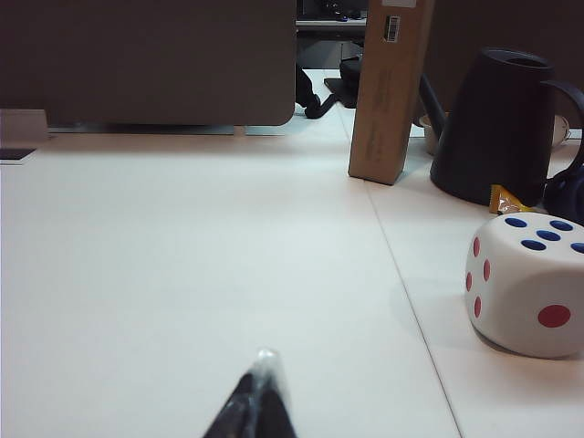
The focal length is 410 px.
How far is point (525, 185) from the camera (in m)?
0.501
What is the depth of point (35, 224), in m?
0.458
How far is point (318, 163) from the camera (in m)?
0.641
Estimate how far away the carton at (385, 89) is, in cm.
51.8
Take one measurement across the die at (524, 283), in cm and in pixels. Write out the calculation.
True size ~ 10.7 cm
Edge pixels: (524, 212), (524, 355)
Size in the image = 355 - 212 = 143 px
